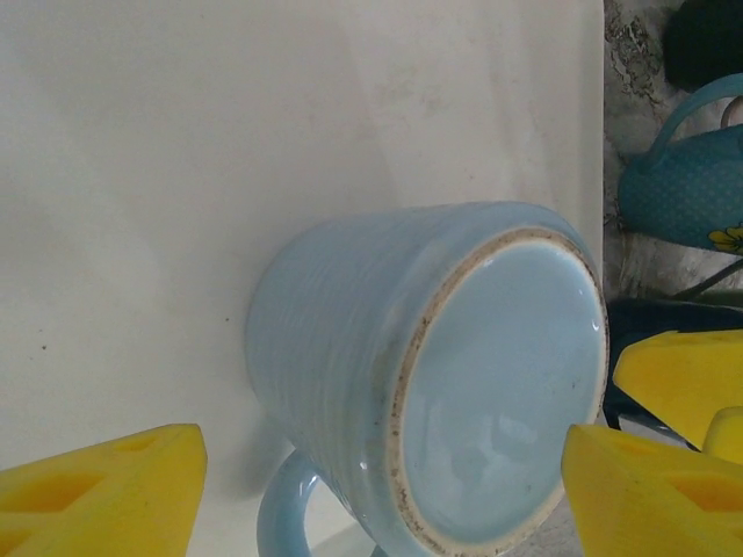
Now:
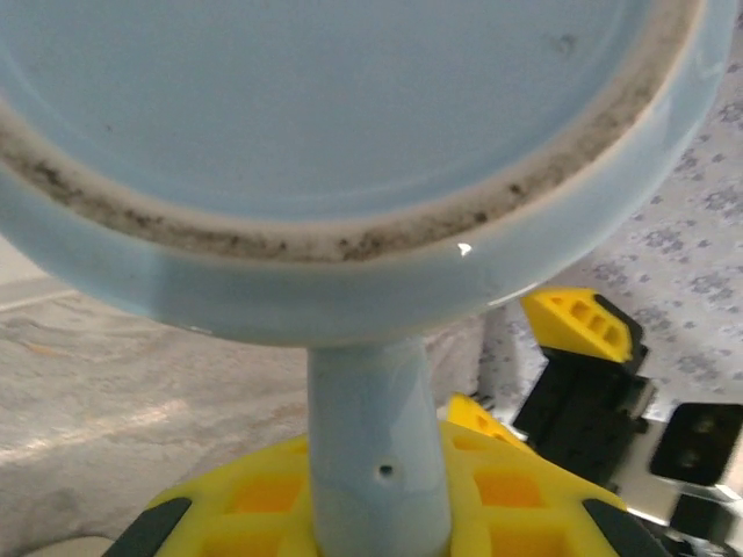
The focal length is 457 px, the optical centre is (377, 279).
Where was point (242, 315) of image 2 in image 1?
moved
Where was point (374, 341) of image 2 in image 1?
moved
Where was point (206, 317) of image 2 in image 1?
moved
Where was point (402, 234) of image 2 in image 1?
moved
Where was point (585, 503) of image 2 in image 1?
on the gripper
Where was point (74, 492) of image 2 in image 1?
out of view
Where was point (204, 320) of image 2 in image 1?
moved
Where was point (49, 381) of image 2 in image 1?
out of view
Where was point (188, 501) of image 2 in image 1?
on the gripper
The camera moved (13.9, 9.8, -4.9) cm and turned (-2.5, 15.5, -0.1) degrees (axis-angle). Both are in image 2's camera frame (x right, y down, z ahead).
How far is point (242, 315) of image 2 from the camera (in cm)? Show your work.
Match in image 1: it moved, so can't triangulate
Depth by eye ≈ 4.8 cm
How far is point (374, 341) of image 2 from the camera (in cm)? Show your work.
Match in image 1: it moved, so can't triangulate
Depth by eye ≈ 5.0 cm
